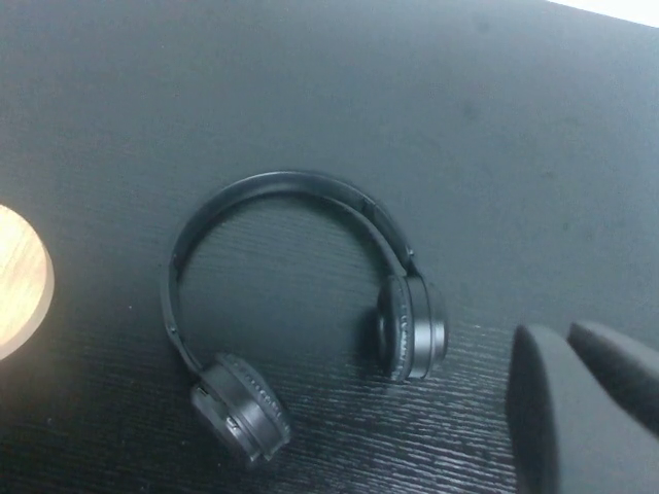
the spot at (304, 461) depth value ... 40 cm
headphones pixel ... (395, 327)
